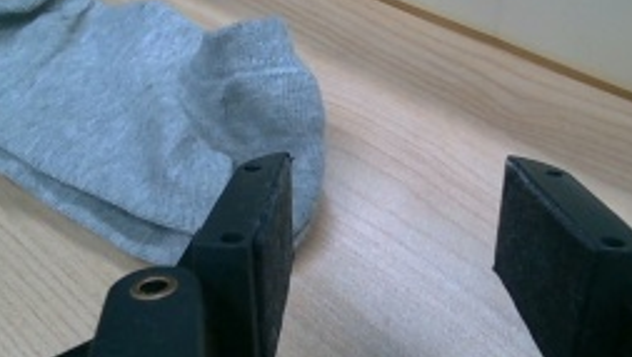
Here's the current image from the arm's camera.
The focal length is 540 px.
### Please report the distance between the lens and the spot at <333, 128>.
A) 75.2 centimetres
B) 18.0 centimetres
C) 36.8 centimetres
B

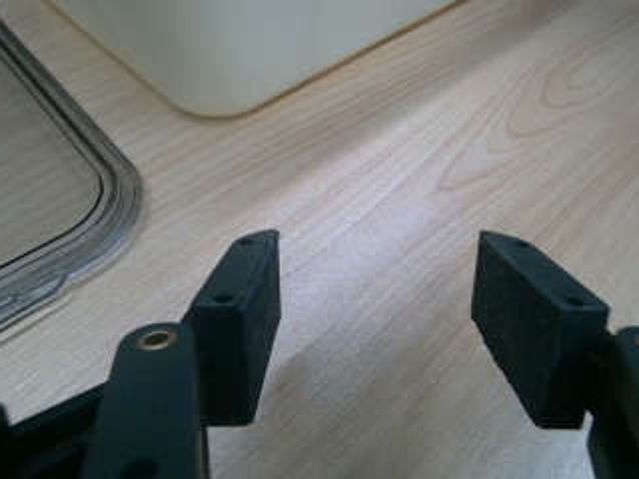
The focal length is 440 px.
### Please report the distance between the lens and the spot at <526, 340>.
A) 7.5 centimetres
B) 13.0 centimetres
A

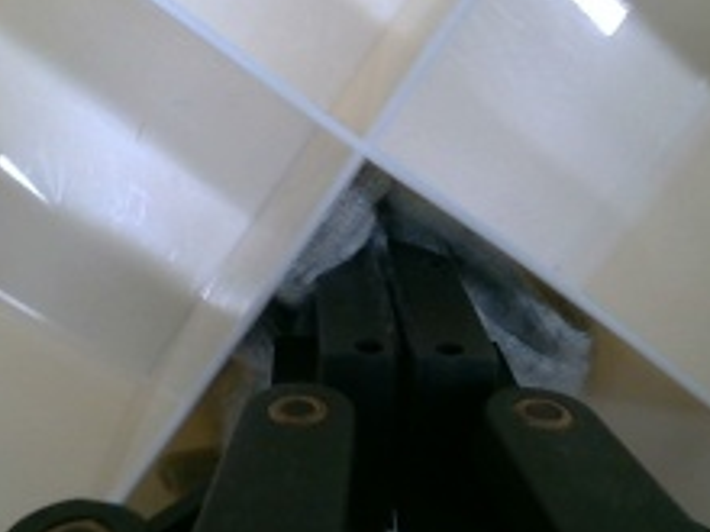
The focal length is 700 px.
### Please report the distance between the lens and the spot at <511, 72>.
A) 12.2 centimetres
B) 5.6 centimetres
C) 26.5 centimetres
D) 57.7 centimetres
A

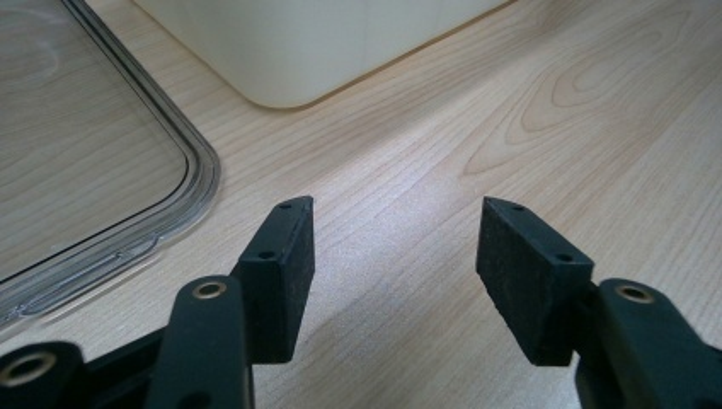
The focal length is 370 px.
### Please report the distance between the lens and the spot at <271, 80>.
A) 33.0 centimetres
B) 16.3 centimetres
B

